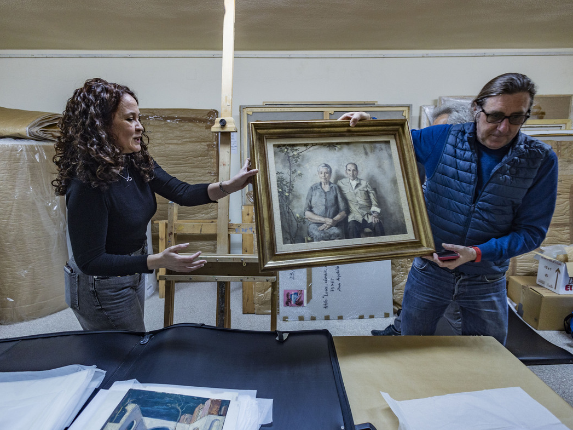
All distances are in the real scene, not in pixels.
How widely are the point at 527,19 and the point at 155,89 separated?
9.58 feet

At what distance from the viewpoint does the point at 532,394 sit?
31.4 inches

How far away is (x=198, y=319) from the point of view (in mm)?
2597

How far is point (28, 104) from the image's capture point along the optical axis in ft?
9.87

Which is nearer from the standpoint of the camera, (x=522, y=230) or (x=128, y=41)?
(x=522, y=230)

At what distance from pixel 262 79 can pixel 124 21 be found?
3.73ft

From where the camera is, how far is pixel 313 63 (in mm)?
2981

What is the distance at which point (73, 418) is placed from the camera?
2.37 ft

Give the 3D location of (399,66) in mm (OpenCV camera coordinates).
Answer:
(1006, -1314, 2971)

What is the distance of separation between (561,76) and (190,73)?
10.8ft

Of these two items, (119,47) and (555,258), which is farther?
(119,47)

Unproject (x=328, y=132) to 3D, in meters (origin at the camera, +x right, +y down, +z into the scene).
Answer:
(0.13, -0.25, 1.01)

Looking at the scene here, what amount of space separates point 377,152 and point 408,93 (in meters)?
2.31

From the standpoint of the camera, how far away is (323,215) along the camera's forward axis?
3.21 feet

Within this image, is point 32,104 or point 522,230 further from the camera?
point 32,104

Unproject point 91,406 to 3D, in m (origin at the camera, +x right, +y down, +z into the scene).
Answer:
(-0.42, 0.42, 0.74)

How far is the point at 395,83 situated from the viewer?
9.83ft

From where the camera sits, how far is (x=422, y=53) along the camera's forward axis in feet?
9.64

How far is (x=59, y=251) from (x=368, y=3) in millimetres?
2797

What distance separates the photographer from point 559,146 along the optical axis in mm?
2828

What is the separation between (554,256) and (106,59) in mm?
3930

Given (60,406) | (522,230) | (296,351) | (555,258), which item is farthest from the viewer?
(555,258)

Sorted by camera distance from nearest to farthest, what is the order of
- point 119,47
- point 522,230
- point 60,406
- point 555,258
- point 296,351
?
point 60,406
point 296,351
point 522,230
point 555,258
point 119,47
